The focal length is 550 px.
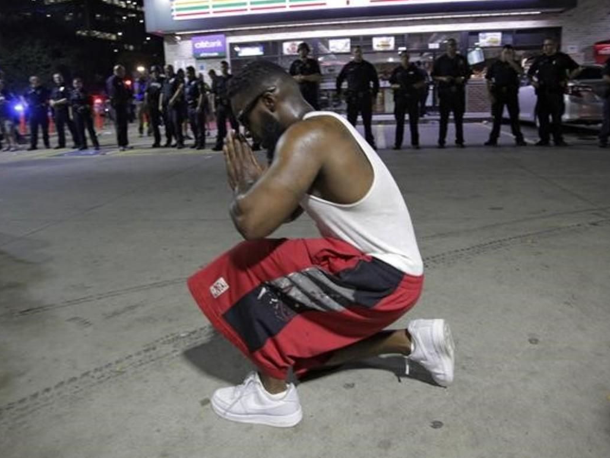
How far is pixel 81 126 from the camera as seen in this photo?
1152cm

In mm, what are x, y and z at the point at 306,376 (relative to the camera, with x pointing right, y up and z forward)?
(4, -606, 2261)

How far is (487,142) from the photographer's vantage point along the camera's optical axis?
376 inches

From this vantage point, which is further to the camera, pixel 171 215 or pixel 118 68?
pixel 118 68

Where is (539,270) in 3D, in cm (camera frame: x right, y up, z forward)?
(141, -25, 332)

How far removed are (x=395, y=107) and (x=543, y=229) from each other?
18.1ft

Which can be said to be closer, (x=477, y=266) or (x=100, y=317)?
(x=100, y=317)

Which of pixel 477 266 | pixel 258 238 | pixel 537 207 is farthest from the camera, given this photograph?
pixel 537 207

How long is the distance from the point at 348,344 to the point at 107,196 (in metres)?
4.95

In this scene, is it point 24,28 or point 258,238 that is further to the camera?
point 24,28

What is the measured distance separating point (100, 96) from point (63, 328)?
880 inches

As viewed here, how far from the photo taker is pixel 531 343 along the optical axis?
2.45 meters

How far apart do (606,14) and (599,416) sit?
56.8 feet

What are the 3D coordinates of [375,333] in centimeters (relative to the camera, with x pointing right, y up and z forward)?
(27, -40, 211)

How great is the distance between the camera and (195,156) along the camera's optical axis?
9804mm

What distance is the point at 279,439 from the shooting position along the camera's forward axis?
1.87 m

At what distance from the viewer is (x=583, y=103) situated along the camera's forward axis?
10.1m

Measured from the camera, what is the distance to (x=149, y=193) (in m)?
6.33

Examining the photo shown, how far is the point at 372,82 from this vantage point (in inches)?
362

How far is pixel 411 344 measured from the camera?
215 centimetres

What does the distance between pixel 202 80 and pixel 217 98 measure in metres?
0.68

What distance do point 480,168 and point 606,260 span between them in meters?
3.78

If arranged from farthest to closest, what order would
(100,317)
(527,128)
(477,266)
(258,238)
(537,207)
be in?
1. (527,128)
2. (537,207)
3. (477,266)
4. (100,317)
5. (258,238)
